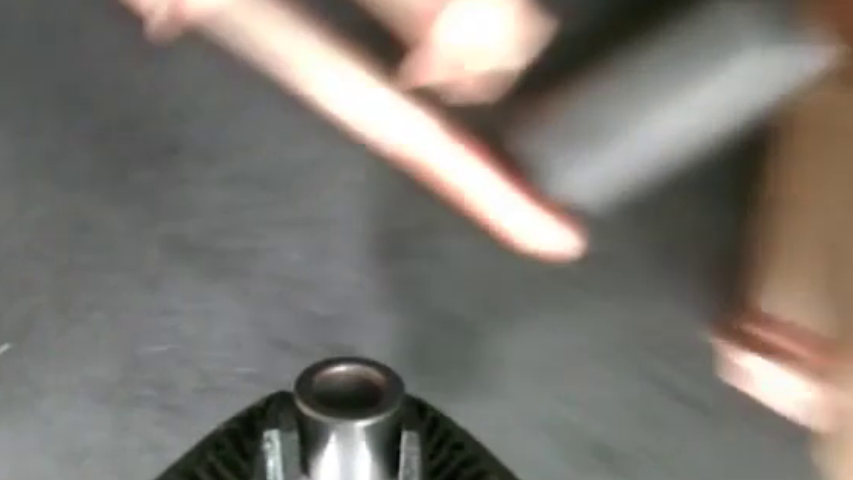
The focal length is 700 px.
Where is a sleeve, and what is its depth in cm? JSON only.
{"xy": [675, 72], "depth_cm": 10.4}
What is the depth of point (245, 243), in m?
0.141
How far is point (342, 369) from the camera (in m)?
0.129
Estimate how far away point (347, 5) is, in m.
0.112
